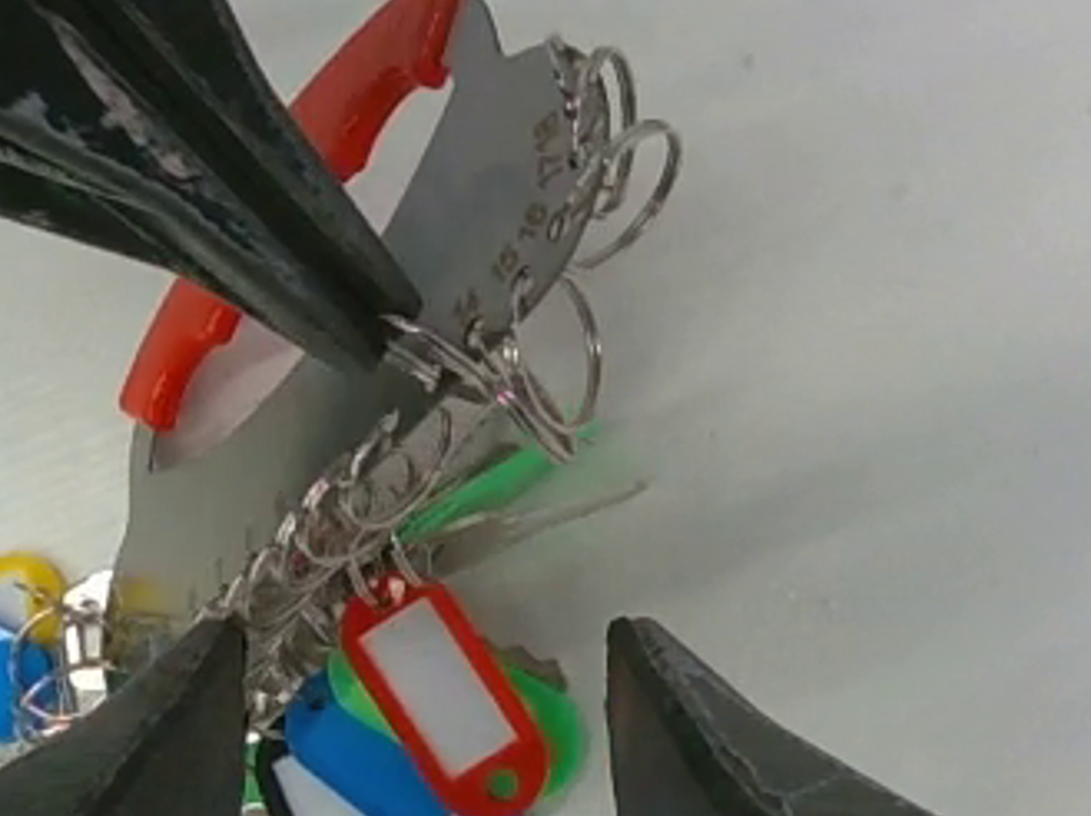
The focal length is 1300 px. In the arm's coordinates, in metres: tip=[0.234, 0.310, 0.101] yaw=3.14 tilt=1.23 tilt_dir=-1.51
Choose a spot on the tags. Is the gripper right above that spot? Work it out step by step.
Tags: at (429, 675)
Going straight down, the gripper lands at: (507, 742)
Gap right in the image ≈ -0.012 m
Gap up in the image ≈ 0.011 m
Image right, in the arm's axes = (cos(yaw), sin(yaw)) = (cos(3.14), sin(3.14)) = (-1.000, 0.002)
Image up, in the arm's axes = (-sin(yaw), cos(yaw)) = (-0.002, -1.000)
Move = gap right × image right + gap up × image up = -0.012 × (-1.000, 0.002) + 0.011 × (-0.002, -1.000) = (0.012, -0.011) m
Goal = tip + move = (0.234, 0.310) + (0.012, -0.011) = (0.246, 0.299) m
Distance to move = √(0.012² + (-0.011)²) = 0.016 m
Lined up (within 0.02 m)? 0.016 < 0.02, so yes
